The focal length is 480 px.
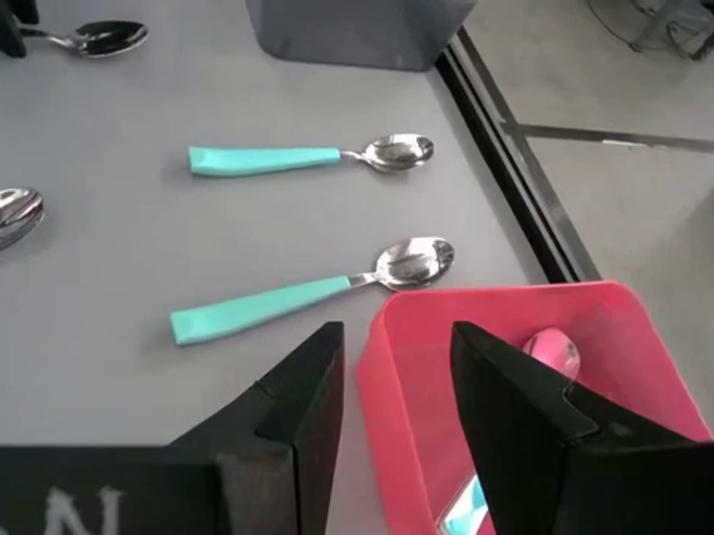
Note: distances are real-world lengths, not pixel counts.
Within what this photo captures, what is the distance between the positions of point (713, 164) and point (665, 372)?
2.614 meters

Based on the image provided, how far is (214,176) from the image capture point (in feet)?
1.088

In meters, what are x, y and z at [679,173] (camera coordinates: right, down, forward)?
(1.475, -0.433, 2.168)

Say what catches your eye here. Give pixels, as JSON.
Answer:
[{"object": "red bin", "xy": [405, 394]}]

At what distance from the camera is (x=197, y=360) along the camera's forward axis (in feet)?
0.885

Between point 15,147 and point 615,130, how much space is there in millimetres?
2403

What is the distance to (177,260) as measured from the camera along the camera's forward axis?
0.295m

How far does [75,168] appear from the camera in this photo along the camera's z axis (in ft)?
0.998

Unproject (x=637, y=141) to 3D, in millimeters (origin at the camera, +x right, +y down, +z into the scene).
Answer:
(1291, -579, 2186)

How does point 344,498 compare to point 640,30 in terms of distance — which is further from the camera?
point 640,30

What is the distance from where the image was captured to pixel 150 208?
30.7 centimetres

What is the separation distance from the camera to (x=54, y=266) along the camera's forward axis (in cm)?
26.9

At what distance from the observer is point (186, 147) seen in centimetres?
34.0

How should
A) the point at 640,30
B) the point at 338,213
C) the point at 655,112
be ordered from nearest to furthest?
1. the point at 338,213
2. the point at 655,112
3. the point at 640,30

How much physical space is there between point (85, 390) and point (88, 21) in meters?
0.291

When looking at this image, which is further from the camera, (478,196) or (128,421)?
(478,196)

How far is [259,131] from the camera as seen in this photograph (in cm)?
36.9

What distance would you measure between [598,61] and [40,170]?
110.91 inches
